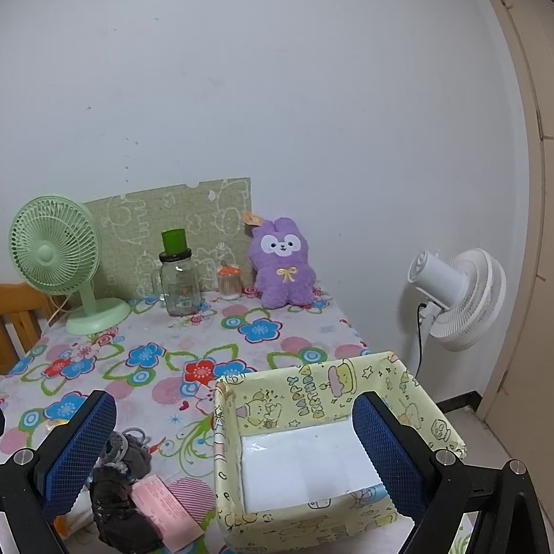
For the green fan seen at (52, 236), the stationary target, which direction must the white fan seen at (467, 290) be moved horizontally in the image?
Left
I'm curious, is the purple plush rabbit narrower than 8.9 cm? Yes or no?
No
If the robot picked up the purple plush rabbit, which horizontal direction would it need to carry it to reach the green fan seen at (52, 236)?
Left
